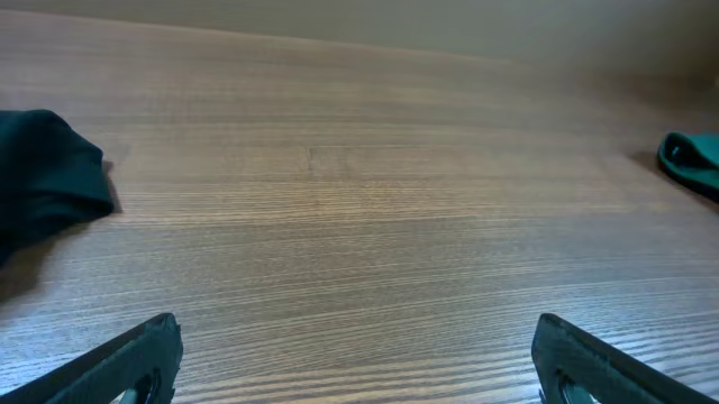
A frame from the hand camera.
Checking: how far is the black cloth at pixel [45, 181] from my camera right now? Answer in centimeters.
24.7 cm

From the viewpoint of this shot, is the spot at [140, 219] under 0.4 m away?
yes

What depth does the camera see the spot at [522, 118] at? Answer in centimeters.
50.9 cm

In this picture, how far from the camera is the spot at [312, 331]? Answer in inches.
9.3 in

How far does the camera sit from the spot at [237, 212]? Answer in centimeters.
29.6 cm

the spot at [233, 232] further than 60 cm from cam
no

